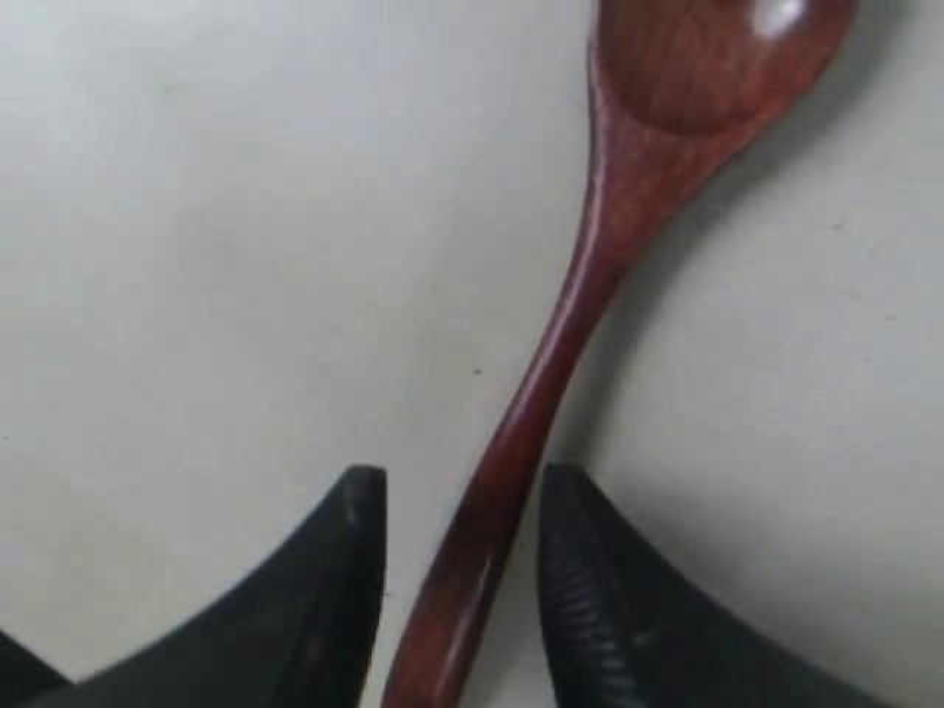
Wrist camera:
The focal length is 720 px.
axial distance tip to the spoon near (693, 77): 1.9 centimetres
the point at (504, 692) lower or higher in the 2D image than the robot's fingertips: lower
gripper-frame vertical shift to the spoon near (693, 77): up 6.8 centimetres
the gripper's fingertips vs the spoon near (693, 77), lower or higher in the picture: lower
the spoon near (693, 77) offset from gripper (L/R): right 3.6 centimetres
